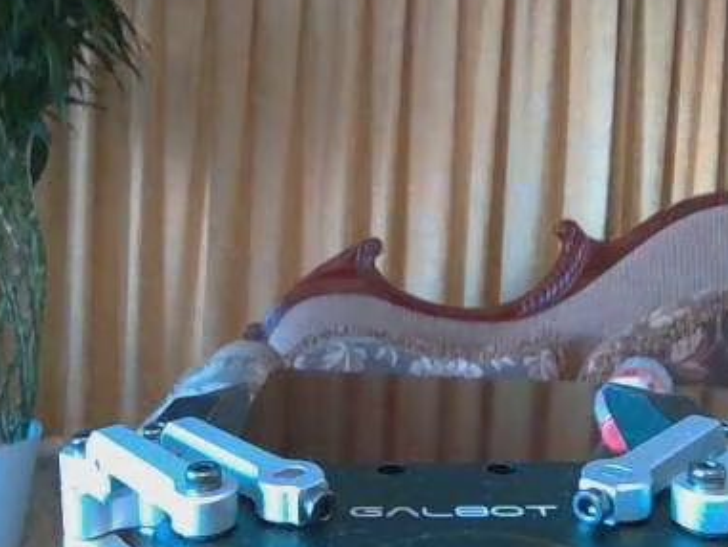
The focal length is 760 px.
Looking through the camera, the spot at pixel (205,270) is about 2.704 m away.
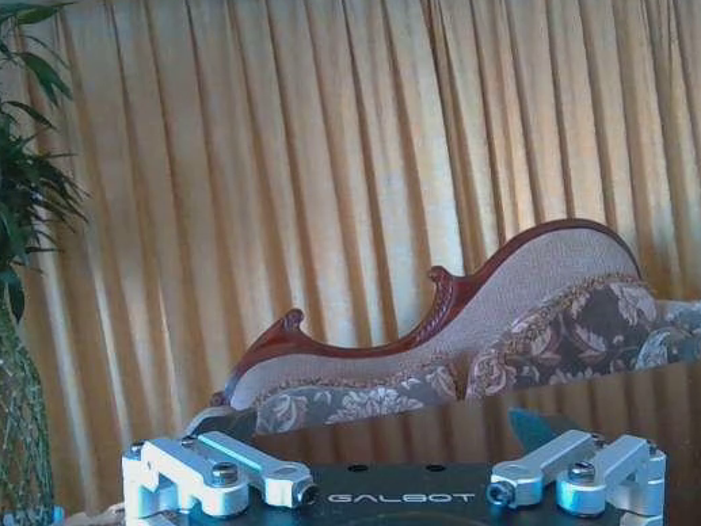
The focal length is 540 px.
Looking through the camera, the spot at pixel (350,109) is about 2.523 m away.
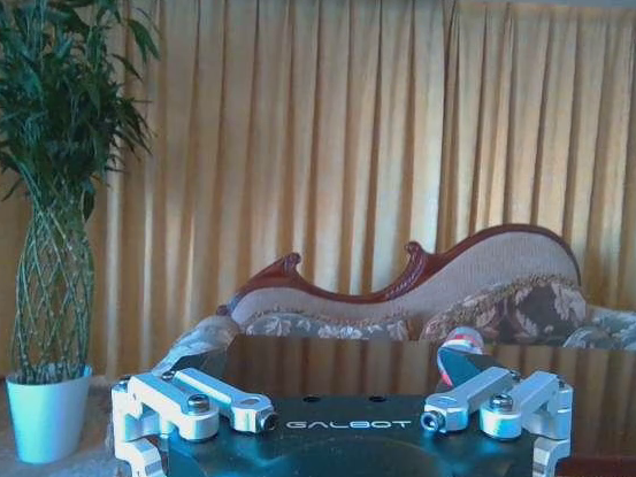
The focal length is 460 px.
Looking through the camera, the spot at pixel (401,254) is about 2.632 m away.
